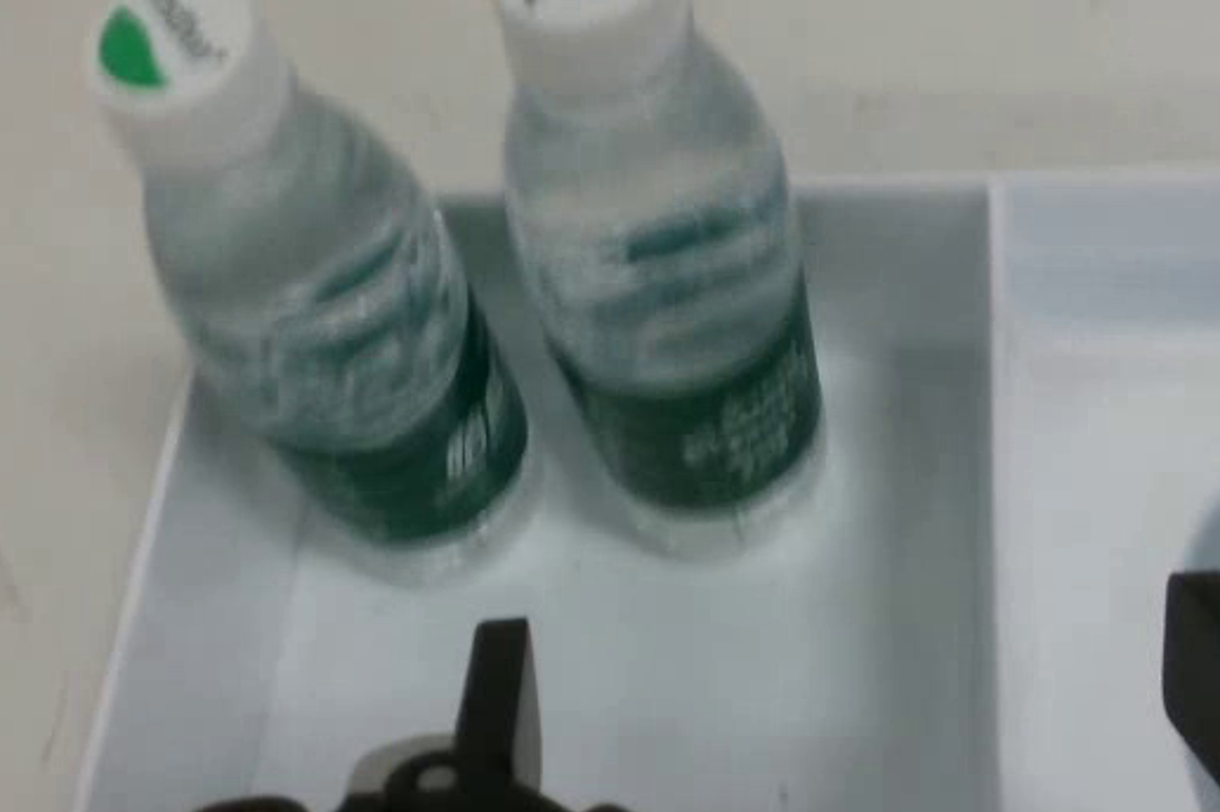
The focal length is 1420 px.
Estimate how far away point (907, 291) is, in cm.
38.4
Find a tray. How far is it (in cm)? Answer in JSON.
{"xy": [1098, 383], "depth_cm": 37.0}
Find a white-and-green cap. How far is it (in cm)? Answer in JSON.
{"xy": [189, 76], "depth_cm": 24.5}
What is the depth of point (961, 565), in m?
0.38
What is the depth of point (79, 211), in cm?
49.5
